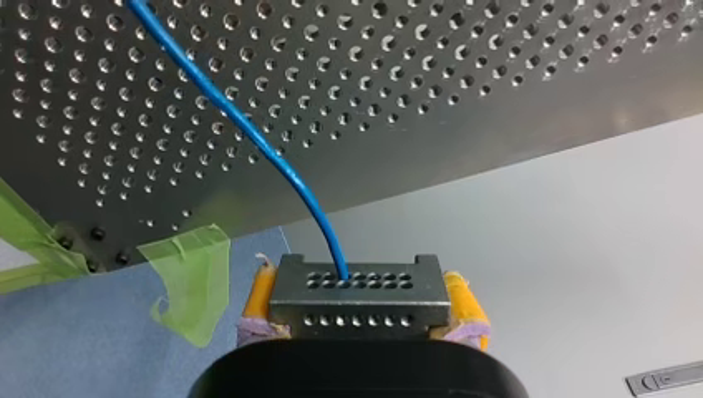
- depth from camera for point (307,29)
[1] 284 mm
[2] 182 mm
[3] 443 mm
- 1
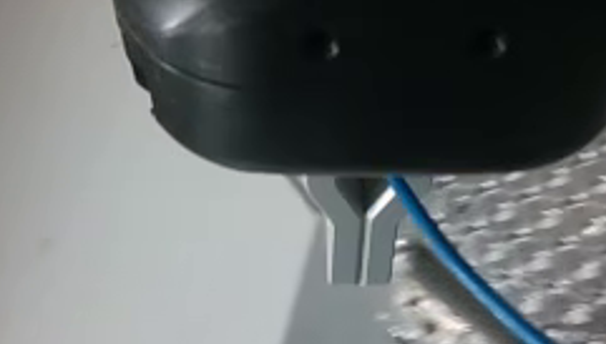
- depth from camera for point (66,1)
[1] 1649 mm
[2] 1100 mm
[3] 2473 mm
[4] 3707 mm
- 1
